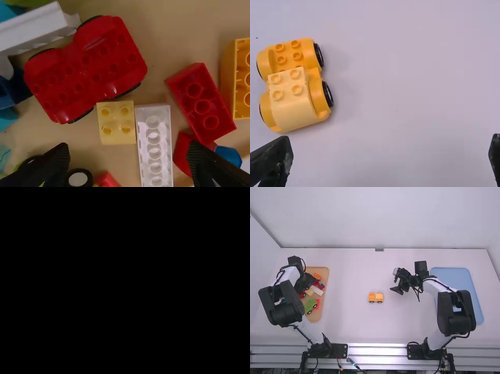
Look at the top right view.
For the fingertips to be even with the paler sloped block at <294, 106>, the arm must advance 70mm.
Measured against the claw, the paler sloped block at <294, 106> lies left.
